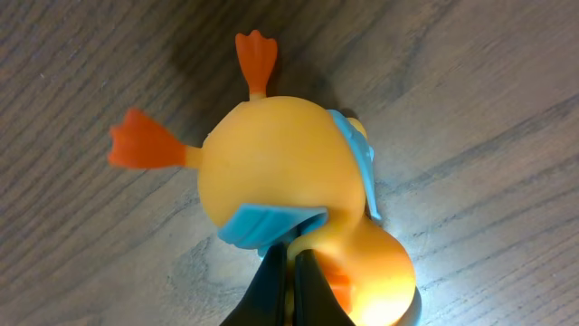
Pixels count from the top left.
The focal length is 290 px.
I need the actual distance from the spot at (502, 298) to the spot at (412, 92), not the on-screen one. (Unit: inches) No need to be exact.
About 4 in

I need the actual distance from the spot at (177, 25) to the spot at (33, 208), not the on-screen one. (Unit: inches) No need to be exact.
About 4 in

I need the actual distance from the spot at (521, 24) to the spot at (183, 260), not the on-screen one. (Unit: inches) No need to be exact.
About 7 in

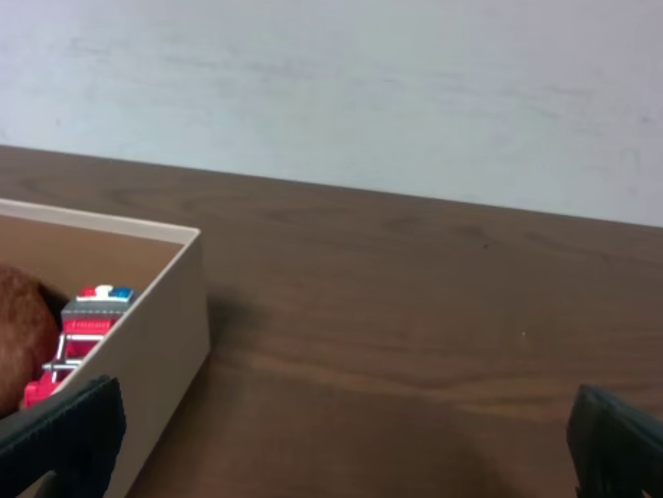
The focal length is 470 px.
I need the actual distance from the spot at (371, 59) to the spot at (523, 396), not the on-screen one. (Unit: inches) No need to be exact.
About 15 in

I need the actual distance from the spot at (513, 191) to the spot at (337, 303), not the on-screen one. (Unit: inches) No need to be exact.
About 12 in

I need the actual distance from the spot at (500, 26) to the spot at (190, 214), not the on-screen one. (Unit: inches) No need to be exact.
About 15 in

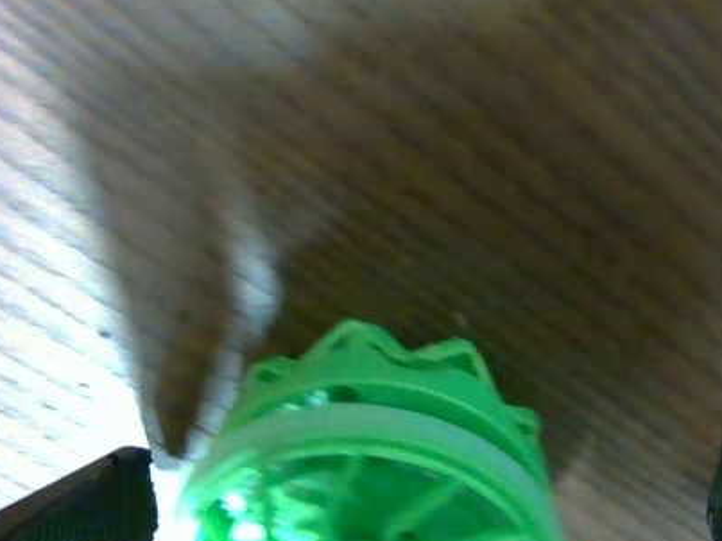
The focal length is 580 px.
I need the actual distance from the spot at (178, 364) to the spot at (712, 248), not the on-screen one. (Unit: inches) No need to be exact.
About 3 in

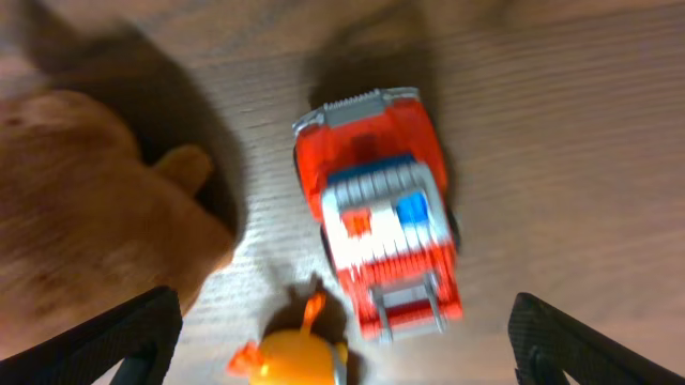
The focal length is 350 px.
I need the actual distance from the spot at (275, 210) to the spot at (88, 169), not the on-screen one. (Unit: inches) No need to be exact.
About 3 in

